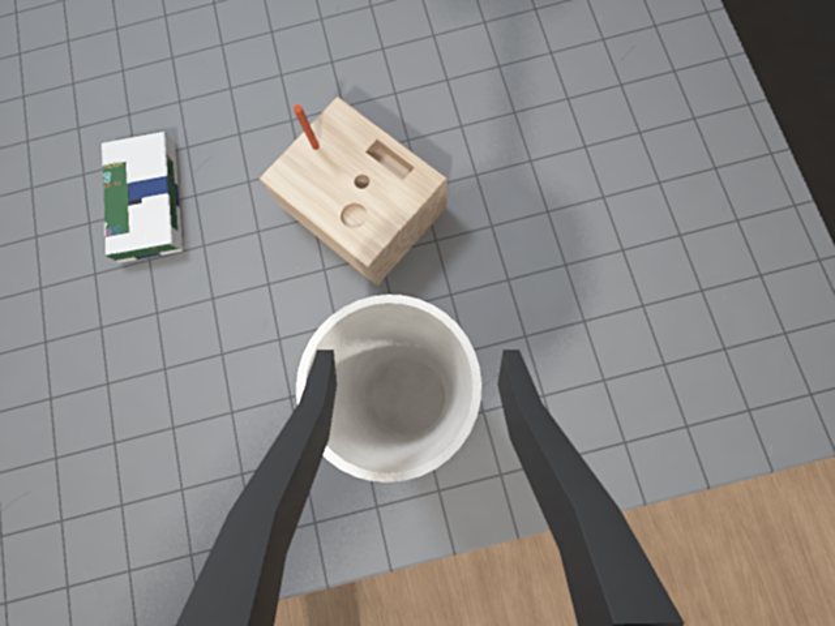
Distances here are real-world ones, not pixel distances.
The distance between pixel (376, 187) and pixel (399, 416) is 130mm.
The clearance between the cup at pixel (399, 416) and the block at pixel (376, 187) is 42mm.
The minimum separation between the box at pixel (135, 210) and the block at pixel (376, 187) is 66mm.
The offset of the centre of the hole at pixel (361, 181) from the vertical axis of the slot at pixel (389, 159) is 20mm.
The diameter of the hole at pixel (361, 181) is 9mm.
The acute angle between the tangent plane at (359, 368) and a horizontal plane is 84 degrees.
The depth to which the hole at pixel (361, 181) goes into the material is 10mm.
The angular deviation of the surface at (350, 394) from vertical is 6 degrees.
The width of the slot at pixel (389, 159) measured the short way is 10mm.
